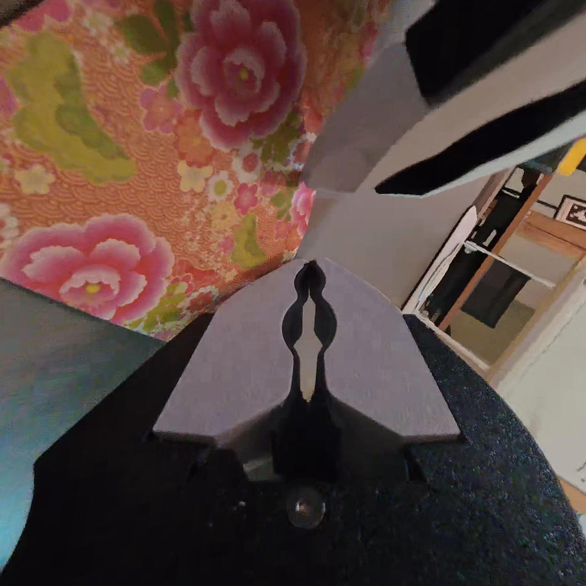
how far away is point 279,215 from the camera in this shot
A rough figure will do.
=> about 11 centimetres
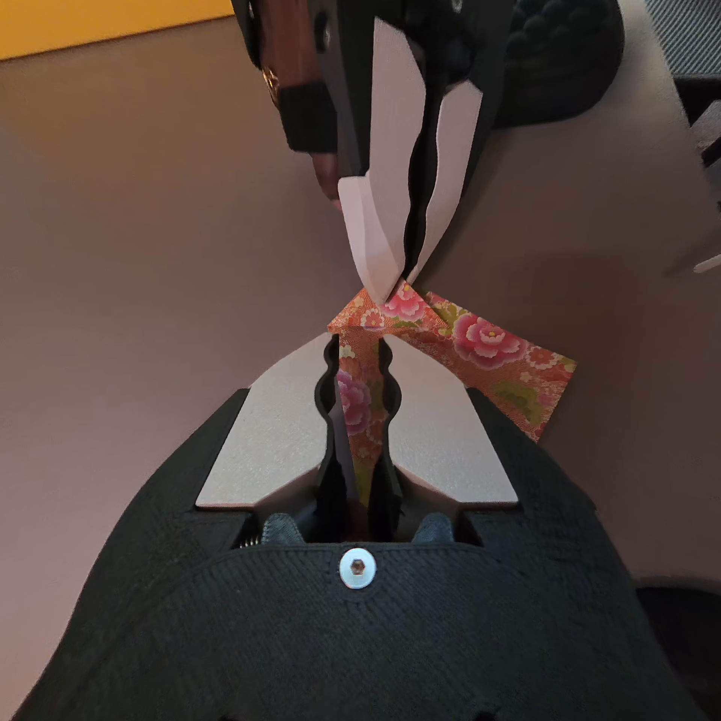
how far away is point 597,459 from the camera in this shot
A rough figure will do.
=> about 13 centimetres
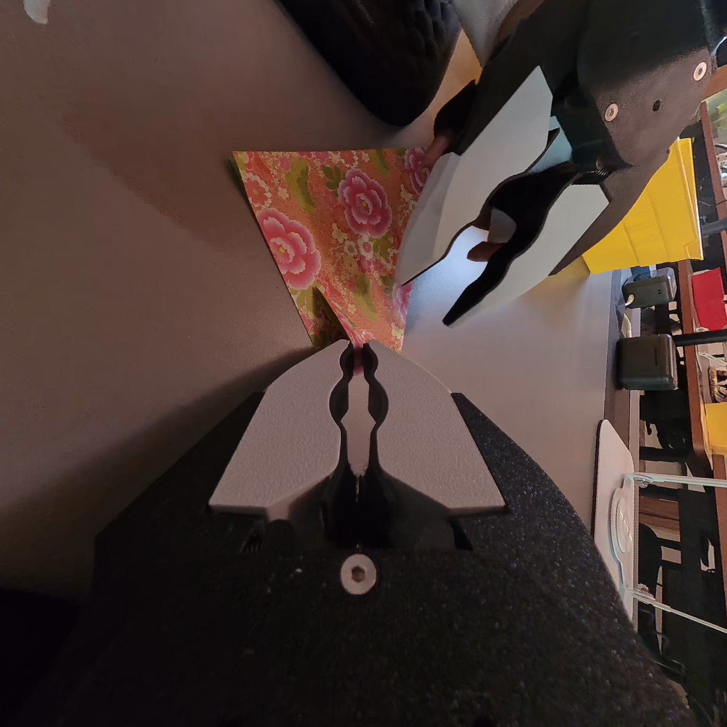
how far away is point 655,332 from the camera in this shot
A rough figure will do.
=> about 164 centimetres
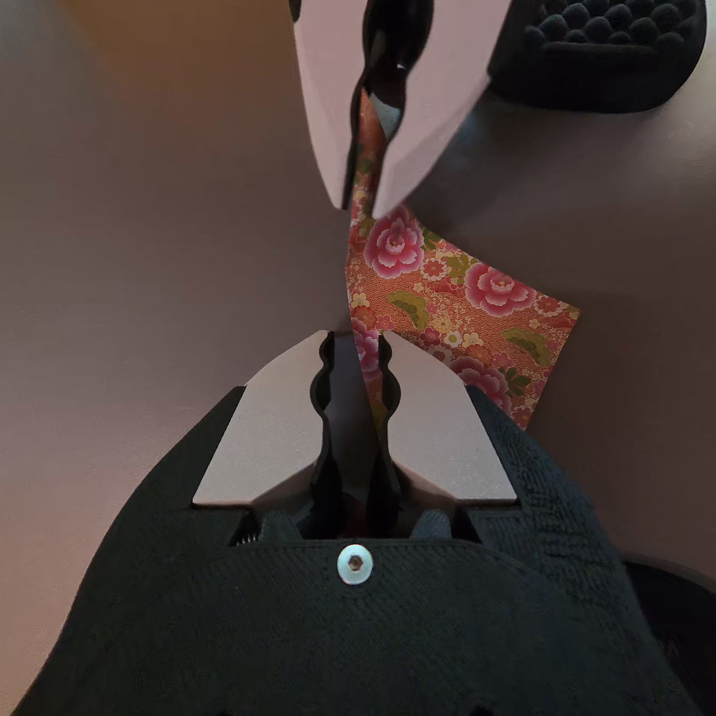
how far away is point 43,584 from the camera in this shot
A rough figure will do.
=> about 13 centimetres
